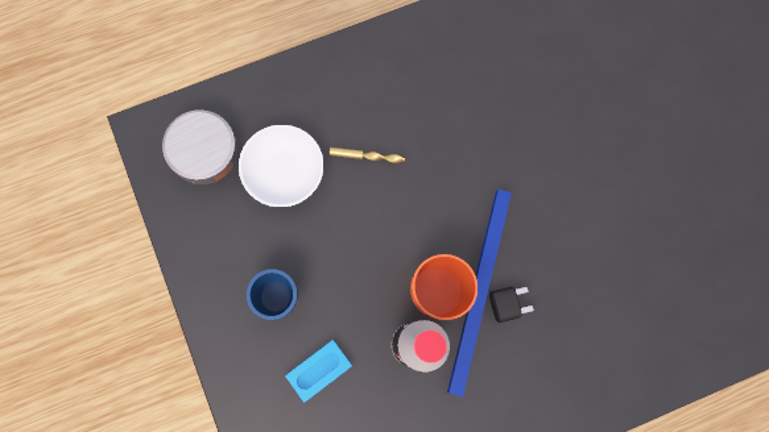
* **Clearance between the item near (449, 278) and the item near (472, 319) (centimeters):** 1 cm
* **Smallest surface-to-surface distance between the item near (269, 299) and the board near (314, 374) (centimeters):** 6 cm
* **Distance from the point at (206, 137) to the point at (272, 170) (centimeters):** 9 cm
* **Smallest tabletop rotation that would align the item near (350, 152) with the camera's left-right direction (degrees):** 6 deg
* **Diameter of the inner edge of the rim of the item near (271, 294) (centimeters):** 5 cm
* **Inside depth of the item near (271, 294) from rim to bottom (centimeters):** 5 cm
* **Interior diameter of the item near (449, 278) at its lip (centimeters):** 7 cm
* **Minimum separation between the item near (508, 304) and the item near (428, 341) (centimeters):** 7 cm
